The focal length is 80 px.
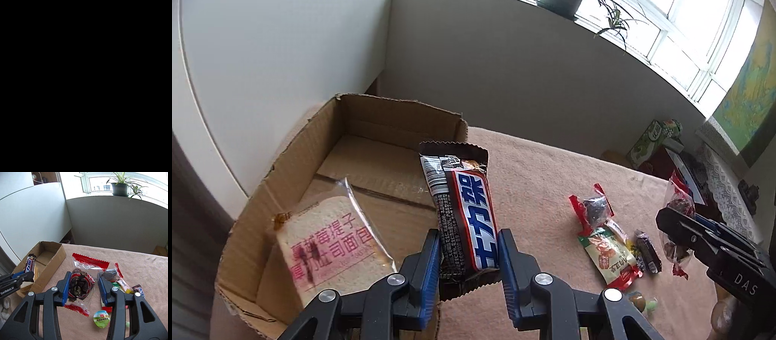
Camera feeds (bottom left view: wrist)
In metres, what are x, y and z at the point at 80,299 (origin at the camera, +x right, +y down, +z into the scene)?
(-0.005, 0.060, 0.099)

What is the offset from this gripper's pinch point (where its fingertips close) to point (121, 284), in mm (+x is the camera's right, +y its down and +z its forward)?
(113, 56, 82)

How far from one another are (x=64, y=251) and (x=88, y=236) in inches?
22.85

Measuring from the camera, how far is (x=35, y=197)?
0.33 m

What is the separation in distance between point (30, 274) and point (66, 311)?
5.68 inches

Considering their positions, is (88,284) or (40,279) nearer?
(88,284)

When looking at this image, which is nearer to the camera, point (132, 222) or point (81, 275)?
point (81, 275)

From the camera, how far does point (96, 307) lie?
0.19 meters

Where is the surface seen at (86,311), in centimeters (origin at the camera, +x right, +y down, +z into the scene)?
(0.3, 8.1, 9.5)

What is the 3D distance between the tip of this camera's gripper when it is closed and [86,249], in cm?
23.3

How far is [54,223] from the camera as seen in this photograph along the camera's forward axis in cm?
57.0

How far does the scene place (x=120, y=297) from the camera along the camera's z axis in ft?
0.21

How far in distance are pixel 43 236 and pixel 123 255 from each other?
0.50m

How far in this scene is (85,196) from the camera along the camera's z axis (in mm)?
546

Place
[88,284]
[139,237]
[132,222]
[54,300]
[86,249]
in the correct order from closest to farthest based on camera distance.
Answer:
[54,300] → [88,284] → [86,249] → [132,222] → [139,237]

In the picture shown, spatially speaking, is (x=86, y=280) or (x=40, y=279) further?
(x=40, y=279)

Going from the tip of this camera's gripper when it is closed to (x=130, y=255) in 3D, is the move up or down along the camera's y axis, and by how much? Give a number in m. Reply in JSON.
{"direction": "up", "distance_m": 0.033}

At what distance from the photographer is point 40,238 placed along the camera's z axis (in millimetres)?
471

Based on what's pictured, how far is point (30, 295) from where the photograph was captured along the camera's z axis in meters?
0.06

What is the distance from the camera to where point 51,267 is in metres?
0.26

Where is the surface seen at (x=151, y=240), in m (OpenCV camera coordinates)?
(0.693, -0.156, 0.591)

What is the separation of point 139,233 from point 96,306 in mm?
738

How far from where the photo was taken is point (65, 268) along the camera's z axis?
11.94 inches

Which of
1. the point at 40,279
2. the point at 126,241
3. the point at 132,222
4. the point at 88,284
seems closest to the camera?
the point at 88,284

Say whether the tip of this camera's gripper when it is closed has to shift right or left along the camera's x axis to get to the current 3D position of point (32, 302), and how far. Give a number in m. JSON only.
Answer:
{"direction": "left", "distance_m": 0.047}

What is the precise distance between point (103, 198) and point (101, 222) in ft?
0.79

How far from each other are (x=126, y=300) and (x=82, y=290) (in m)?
0.05
